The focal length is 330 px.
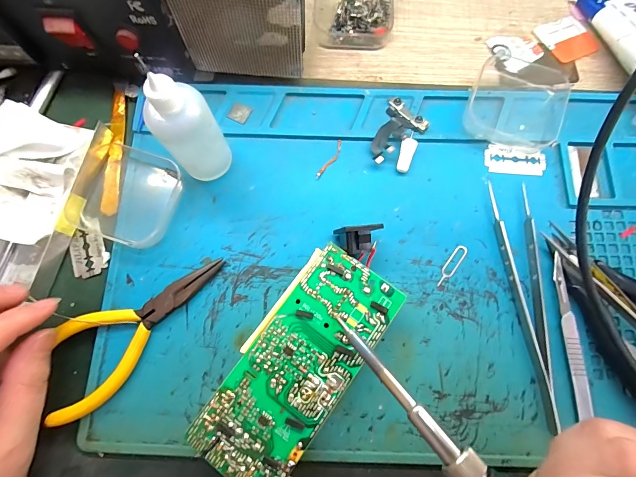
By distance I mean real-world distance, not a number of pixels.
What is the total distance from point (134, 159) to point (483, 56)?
11.04 inches

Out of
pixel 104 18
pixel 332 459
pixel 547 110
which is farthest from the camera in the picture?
pixel 547 110

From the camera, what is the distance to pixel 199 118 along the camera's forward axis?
0.18 m

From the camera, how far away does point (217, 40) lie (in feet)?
0.72

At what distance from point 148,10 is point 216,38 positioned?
42 millimetres

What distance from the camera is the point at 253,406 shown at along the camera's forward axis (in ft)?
0.59

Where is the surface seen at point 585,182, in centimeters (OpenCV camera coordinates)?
(14.1, -2.9, 17.4)

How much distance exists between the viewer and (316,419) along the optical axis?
17.7cm

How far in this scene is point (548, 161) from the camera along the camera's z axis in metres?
0.24

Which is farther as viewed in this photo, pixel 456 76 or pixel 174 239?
pixel 456 76

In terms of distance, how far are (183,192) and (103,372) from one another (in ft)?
0.41

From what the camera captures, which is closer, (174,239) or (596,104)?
(174,239)

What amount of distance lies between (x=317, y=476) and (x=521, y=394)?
0.13m

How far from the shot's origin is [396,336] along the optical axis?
210 millimetres

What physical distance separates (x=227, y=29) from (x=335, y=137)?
9.8cm

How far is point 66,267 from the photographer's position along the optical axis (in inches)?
8.78

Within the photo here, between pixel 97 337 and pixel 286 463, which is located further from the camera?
pixel 97 337

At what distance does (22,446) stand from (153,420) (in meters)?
0.06

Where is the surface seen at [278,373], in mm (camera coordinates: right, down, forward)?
(-22, 75, 183)

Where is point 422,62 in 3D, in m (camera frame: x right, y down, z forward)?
(0.084, -0.141, 0.265)

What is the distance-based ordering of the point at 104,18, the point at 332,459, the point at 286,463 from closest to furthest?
1. the point at 286,463
2. the point at 332,459
3. the point at 104,18

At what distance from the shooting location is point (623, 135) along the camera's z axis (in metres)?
0.24

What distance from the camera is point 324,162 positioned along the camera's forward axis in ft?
0.78
